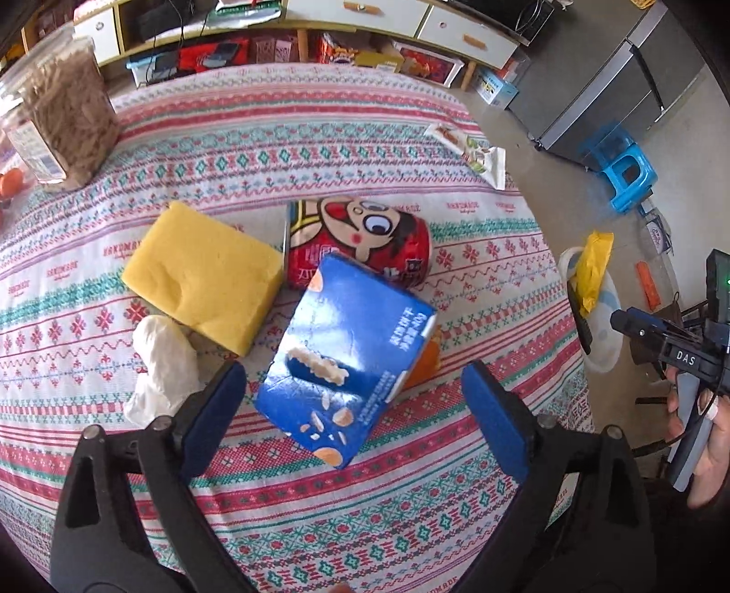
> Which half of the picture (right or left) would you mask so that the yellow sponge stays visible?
right
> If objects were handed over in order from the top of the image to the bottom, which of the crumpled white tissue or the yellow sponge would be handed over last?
the crumpled white tissue
